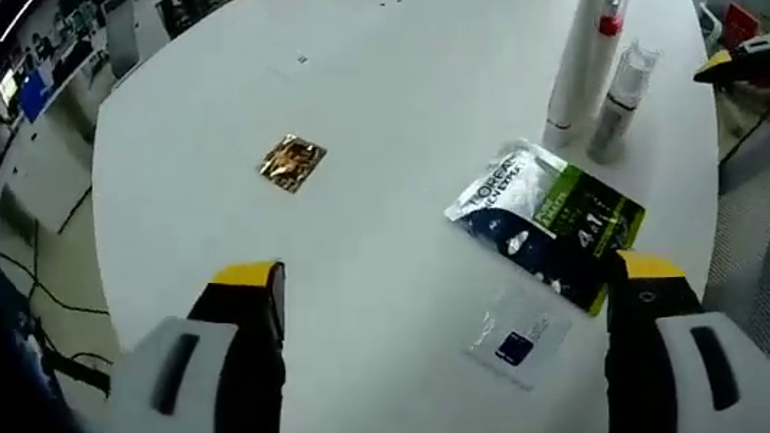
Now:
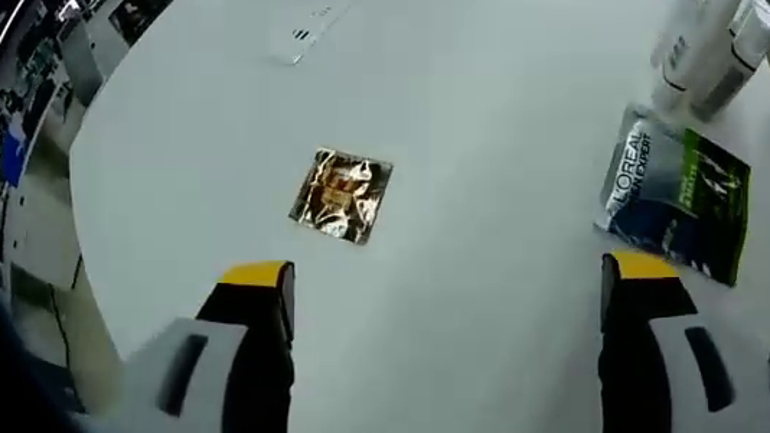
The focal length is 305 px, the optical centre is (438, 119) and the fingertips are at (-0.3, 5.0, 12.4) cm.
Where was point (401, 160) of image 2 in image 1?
[335, 149]
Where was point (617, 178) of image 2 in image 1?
[479, 188]
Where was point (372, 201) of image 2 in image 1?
[307, 168]
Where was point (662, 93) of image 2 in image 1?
[551, 132]
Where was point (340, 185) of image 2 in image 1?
[292, 156]
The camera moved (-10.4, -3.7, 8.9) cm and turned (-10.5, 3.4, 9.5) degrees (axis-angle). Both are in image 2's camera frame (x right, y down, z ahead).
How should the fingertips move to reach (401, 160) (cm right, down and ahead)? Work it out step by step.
Same point in image 1: (335, 149)
Lens distortion: too large to triangulate
Depth ≈ 22.3 cm
Right of the camera = (x − centre x) × depth ÷ focal length = (401 − 438) × 22.3 ÷ 305 = -2.7 cm
Down from the camera = (y − centre y) × depth ÷ focal length = (160 − 119) × 22.3 ÷ 305 = 3.0 cm
From the fingertips = (right, down, depth) − fingertips = (-2.7, 3.0, 22.3) − (-0.3, 5.0, 12.4) = (-2.4, -2.0, 9.9) cm
Between the fingers? no
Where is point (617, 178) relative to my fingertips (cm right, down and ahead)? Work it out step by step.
Same point in image 1: (479, 188)
Lens distortion: too large to triangulate
Depth ≈ 19.3 cm
Right of the camera ≈ 13.2 cm
Down from the camera ≈ 4.3 cm
From the fingertips = (right, down, depth) − fingertips = (13.2, 4.3, 19.3) − (-0.3, 5.0, 12.4) = (13.5, -0.7, 6.9) cm
Between the fingers? no
